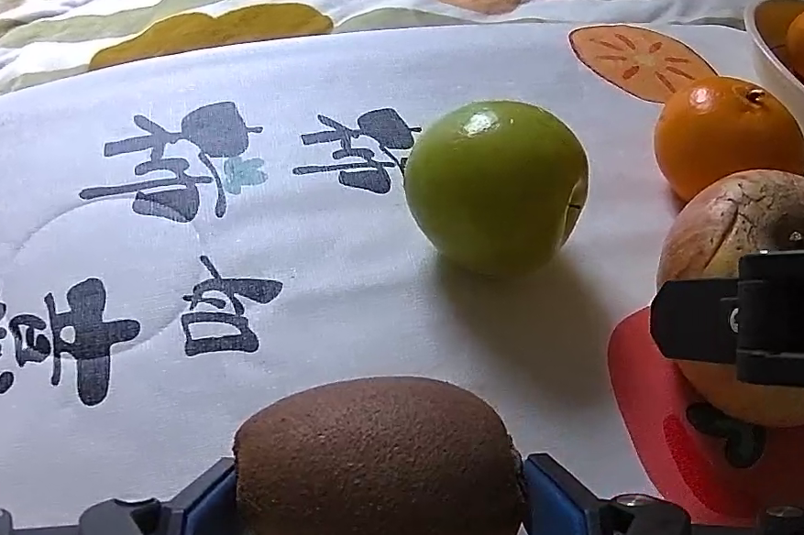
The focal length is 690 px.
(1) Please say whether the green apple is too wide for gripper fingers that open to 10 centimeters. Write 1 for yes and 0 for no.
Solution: 0
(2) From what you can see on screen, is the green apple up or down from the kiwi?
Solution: Up.
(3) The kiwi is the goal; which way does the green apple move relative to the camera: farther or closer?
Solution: Closer.
